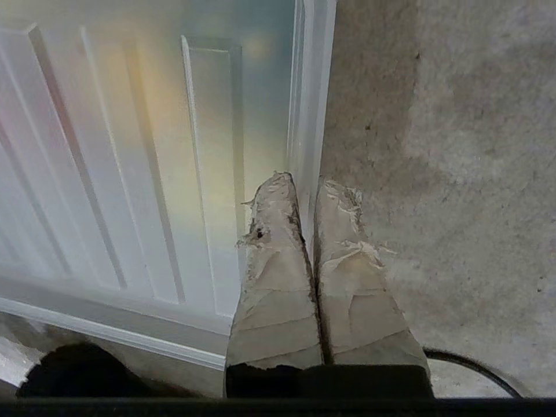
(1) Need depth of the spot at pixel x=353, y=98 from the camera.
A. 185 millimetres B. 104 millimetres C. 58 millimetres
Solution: A.
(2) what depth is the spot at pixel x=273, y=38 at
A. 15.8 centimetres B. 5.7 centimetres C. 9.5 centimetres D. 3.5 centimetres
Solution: A.
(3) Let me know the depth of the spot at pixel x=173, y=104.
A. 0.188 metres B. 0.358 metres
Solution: A.
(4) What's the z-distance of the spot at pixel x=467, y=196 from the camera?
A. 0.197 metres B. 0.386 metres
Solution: A.
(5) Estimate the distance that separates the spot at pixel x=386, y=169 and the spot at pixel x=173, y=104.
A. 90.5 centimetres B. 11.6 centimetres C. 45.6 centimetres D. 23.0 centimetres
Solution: B.
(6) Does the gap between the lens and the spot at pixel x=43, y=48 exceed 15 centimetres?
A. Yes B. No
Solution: A.
